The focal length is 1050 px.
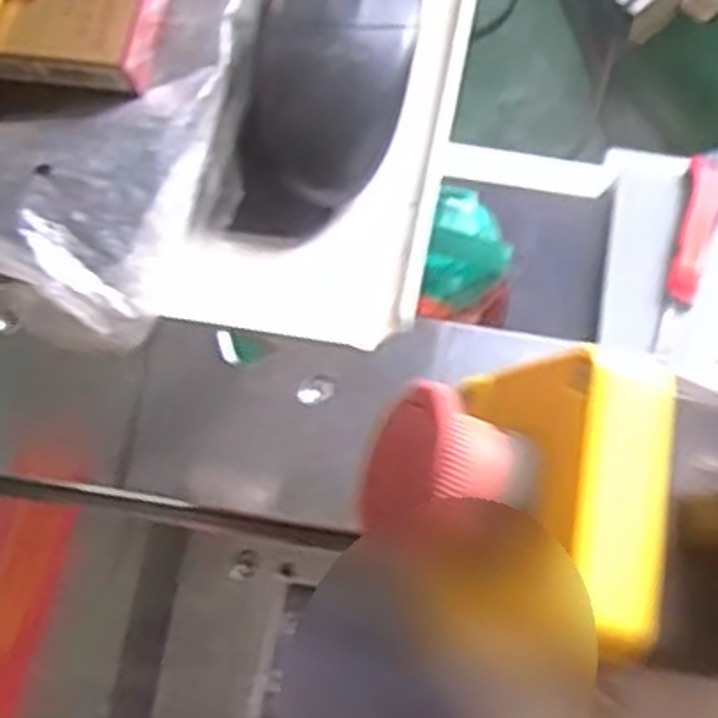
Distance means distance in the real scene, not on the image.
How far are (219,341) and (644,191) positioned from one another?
508 millimetres

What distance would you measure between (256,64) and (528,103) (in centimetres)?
127.7

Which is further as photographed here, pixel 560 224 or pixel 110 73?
pixel 560 224

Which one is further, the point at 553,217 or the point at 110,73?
the point at 553,217

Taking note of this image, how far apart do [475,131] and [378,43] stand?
1177mm

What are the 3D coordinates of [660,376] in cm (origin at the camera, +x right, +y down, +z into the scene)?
(7.0, 0.4, 24.1)

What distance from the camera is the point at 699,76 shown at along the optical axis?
1551 mm

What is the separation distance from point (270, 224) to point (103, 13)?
98 millimetres

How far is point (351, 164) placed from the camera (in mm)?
399

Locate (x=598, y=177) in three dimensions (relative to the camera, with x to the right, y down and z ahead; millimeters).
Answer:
(217, -164, 920)

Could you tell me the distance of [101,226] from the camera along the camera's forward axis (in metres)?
0.375

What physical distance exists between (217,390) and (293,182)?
0.525ft

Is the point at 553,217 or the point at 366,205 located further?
the point at 553,217

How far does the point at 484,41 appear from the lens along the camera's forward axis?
163.1 centimetres

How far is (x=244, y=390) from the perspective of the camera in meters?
0.536

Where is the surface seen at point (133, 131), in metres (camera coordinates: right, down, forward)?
(-0.082, -0.084, 0.389)

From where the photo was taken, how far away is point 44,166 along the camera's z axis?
374 mm

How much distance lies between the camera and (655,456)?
236 mm

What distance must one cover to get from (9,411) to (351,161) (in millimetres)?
275

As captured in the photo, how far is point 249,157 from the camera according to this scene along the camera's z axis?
1.334ft

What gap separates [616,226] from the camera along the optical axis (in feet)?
2.919
